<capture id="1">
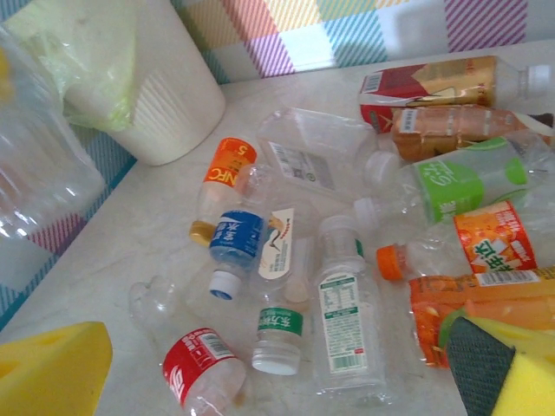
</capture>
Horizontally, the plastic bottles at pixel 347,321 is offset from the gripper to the right.
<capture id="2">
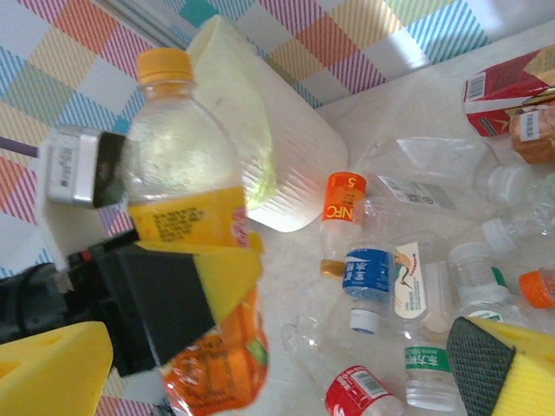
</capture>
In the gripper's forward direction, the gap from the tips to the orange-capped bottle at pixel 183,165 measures 102 mm.
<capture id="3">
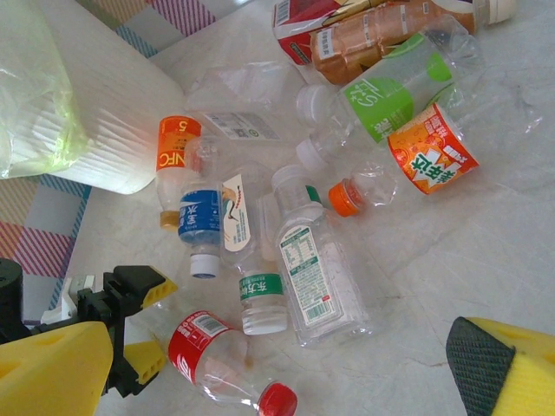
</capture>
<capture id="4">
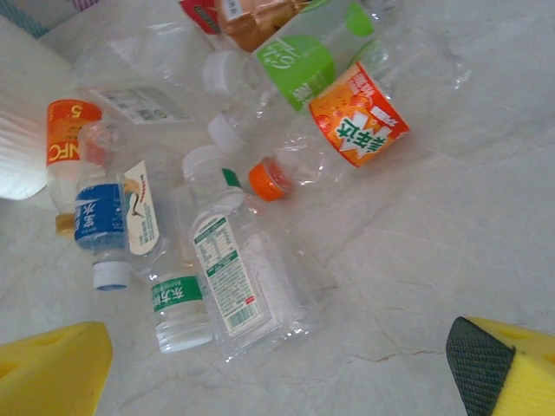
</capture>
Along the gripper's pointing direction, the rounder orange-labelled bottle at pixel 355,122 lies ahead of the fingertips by 138 mm.
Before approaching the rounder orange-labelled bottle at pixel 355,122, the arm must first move 47 mm right and 29 mm up.
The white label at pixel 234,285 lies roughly 118 mm from the fingertips.
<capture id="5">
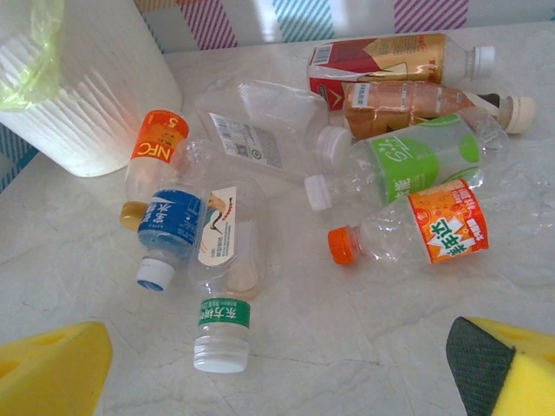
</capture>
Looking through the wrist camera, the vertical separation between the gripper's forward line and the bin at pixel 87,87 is 27 mm up.
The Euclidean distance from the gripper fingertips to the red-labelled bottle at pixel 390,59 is 333 mm.
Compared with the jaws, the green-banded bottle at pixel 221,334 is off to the left.
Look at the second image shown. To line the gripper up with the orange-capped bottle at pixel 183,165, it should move 49 mm left and 14 mm up.
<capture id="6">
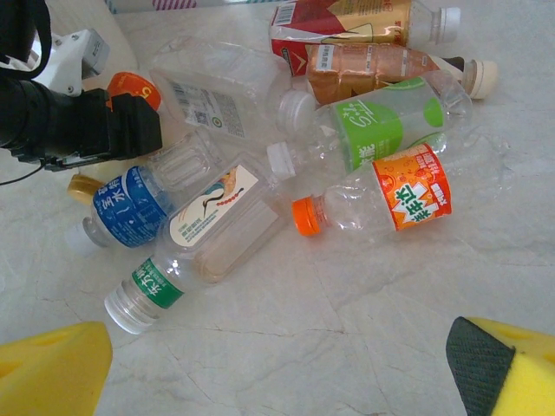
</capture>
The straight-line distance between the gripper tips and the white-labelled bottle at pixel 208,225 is 169 mm.
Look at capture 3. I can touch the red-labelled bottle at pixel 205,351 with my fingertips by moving 62 mm left, 172 mm down and 145 mm forward.
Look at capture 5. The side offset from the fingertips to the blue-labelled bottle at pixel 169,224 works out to 97 mm left.
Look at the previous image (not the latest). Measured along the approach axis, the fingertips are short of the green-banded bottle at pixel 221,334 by 116 mm.
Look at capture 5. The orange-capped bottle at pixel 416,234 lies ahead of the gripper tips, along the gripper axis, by 143 mm.
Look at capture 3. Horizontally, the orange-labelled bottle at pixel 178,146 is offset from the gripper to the left.
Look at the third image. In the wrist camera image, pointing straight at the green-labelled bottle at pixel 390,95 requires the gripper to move up.
